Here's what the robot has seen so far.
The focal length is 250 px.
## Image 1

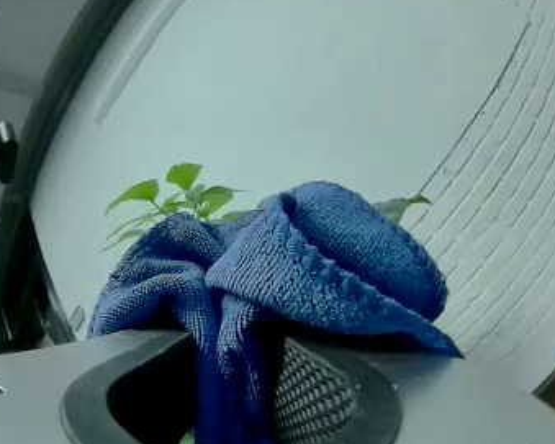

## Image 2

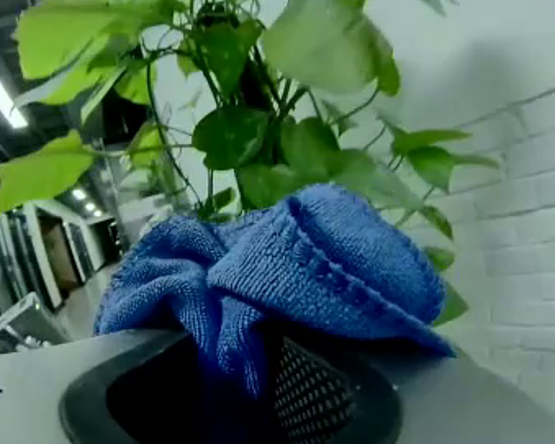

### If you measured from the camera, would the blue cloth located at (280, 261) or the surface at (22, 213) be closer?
blue cloth located at (280, 261)

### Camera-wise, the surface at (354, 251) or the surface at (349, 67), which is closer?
surface at (354, 251)

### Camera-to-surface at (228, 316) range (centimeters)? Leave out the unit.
8.7

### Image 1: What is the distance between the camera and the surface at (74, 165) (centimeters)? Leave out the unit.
150.1

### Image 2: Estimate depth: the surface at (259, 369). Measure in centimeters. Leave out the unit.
8.7

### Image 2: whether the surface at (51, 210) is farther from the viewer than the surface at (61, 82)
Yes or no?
yes

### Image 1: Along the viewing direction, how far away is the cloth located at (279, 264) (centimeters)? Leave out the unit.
8.3

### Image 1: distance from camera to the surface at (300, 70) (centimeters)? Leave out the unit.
90.6

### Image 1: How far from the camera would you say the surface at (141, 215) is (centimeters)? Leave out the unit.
120.6

